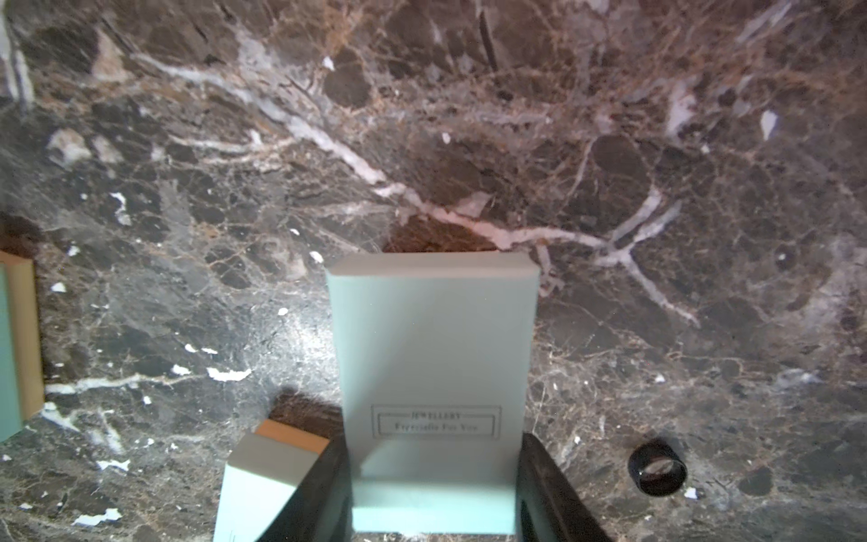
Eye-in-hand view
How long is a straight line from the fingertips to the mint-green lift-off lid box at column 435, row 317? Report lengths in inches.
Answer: About 1.8 inches
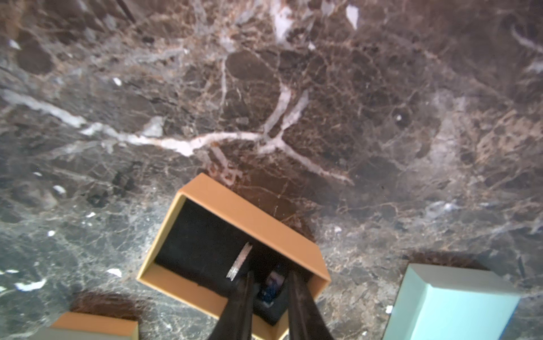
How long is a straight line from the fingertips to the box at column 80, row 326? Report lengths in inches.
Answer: About 5.0 inches
